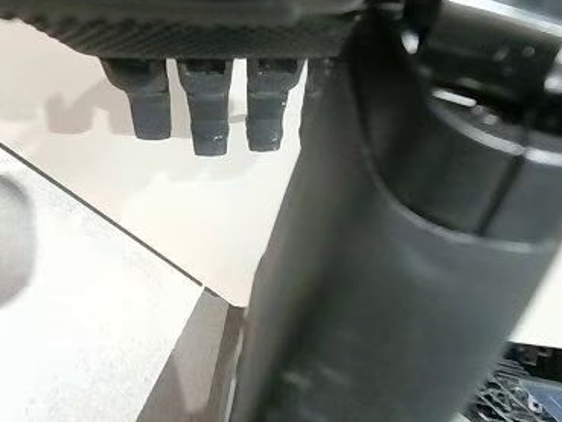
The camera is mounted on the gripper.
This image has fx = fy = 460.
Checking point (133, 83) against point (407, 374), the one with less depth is point (407, 374).
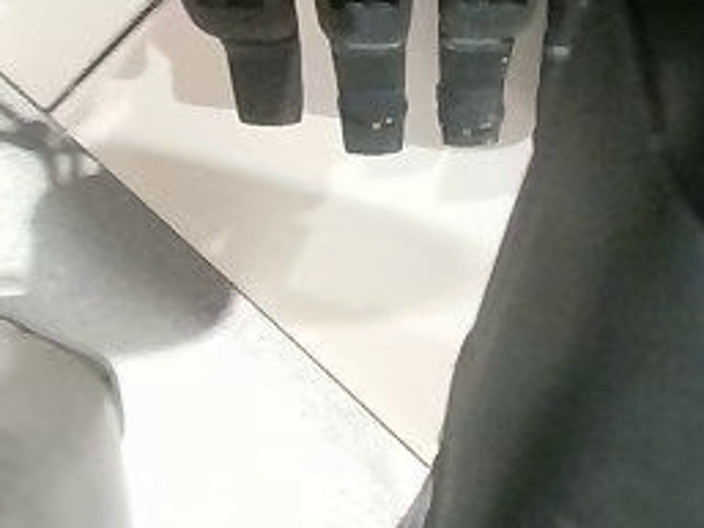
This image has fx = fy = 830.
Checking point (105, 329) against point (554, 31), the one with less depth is point (554, 31).
